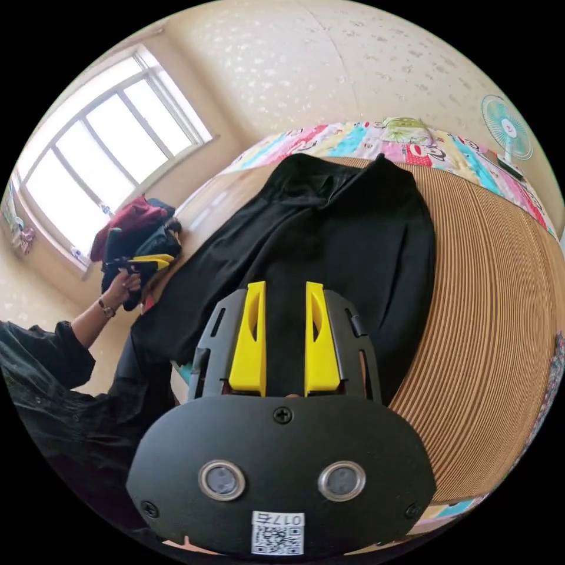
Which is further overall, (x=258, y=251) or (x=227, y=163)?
(x=227, y=163)

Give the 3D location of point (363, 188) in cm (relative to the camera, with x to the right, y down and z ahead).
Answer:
(21.0, -25.0, 33.8)

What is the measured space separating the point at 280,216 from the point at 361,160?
1.683 feet

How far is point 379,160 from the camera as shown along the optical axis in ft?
1.02

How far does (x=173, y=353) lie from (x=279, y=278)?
0.33 meters

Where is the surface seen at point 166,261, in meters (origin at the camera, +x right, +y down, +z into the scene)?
(-0.476, -0.113, 0.585)

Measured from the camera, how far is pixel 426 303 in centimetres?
21.3

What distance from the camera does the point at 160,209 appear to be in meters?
0.56

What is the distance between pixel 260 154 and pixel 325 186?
112.4 centimetres

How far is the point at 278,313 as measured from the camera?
31.1 cm

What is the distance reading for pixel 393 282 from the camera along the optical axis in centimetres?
25.9

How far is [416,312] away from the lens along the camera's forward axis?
0.21m

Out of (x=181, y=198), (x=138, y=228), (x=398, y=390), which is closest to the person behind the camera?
(x=398, y=390)

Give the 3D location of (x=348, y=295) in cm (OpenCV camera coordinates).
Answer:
(12.5, 1.4, 28.7)

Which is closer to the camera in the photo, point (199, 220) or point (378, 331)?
point (378, 331)

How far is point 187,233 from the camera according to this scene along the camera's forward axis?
30.76 inches

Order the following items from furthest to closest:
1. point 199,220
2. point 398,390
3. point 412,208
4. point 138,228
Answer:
point 199,220 → point 138,228 → point 412,208 → point 398,390

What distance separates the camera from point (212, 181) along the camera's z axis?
1.23 m

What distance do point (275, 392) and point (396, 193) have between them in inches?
21.40

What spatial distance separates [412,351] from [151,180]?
241.8 cm

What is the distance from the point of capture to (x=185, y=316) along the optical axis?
40.9 centimetres

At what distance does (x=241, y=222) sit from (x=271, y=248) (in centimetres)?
24.0

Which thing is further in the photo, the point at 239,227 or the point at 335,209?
the point at 239,227
